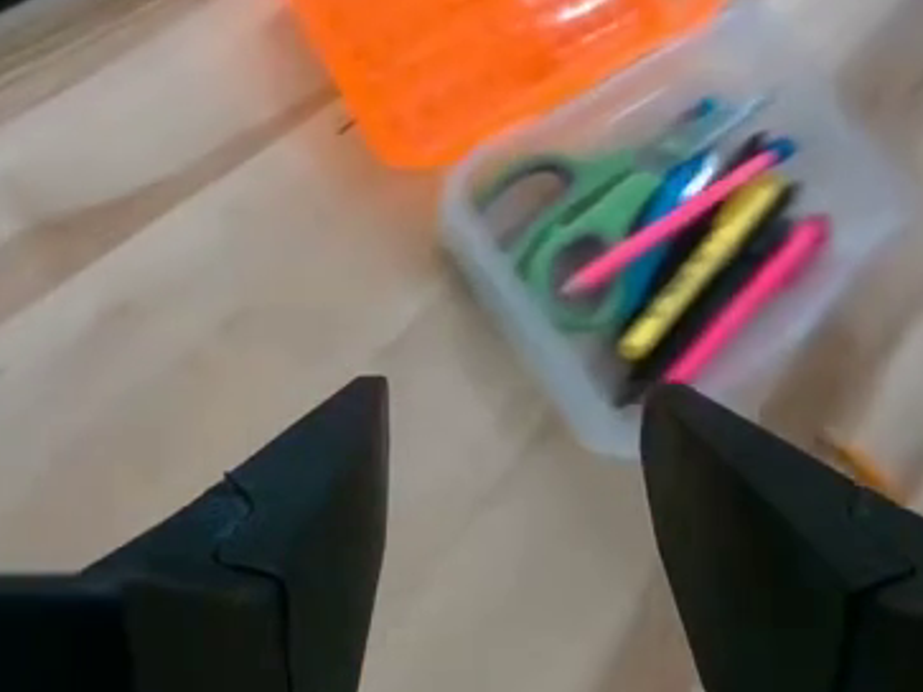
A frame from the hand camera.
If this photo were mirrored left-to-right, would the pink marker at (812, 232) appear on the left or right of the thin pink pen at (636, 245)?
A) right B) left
B
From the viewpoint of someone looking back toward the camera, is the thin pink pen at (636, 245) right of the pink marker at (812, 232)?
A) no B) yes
B
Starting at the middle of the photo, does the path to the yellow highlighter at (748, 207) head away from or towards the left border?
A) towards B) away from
B
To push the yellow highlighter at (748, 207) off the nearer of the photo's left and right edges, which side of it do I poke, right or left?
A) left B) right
A
